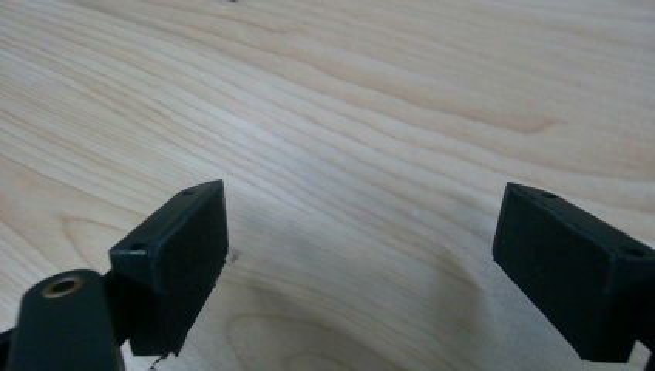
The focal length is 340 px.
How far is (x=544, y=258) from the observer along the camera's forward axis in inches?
3.01

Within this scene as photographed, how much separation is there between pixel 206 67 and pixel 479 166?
133mm

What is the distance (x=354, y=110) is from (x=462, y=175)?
5.2cm

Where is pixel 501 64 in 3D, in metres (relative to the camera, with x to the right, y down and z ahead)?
(0.083, -0.057, 0.159)

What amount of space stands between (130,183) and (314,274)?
0.268 feet

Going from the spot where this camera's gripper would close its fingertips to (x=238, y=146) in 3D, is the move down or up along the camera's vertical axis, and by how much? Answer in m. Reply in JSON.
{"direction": "up", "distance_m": 0.023}

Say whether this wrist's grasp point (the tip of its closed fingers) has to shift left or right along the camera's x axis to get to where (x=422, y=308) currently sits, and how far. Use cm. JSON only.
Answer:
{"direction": "right", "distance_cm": 2.1}

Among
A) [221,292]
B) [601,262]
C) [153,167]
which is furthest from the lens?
[153,167]

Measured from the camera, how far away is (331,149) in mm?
137

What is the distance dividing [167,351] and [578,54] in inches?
8.01

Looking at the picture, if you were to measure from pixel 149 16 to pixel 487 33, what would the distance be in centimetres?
18.2

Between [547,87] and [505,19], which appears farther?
[505,19]

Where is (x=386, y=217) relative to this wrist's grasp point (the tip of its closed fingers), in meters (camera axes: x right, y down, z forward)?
(0.013, 0.005, 0.009)

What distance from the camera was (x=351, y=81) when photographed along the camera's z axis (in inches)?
6.12

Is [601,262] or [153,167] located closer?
[601,262]

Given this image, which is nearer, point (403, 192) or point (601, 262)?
point (601, 262)

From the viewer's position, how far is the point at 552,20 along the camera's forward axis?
173 mm

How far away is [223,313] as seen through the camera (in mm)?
107

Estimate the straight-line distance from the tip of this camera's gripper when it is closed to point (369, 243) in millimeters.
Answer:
16

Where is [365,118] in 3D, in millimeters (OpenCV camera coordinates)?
(16, -29, 144)

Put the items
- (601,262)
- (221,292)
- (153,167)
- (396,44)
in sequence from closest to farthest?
(601,262) → (221,292) → (153,167) → (396,44)

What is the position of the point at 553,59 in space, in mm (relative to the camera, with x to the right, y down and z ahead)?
(108, -60, 159)

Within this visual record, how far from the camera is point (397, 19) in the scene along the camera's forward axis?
0.583 feet

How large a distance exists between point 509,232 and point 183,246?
0.264 ft

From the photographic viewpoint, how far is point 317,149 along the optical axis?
0.449 feet

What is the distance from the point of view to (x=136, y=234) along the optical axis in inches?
2.63

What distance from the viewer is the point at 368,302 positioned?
0.107m
